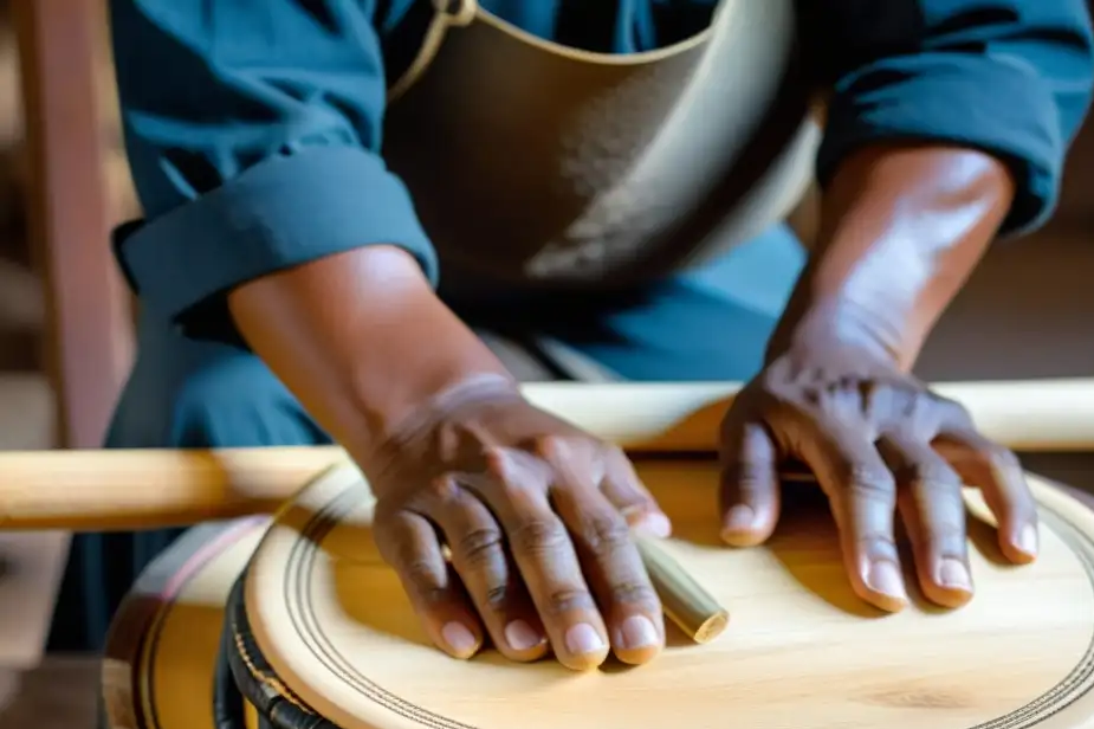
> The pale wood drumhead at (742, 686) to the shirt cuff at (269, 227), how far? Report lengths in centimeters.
31.3 cm.
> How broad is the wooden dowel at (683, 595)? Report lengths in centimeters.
1.6 cm.
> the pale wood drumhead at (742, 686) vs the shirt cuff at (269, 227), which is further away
The shirt cuff.
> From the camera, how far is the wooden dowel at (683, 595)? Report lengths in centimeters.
71.4 cm.
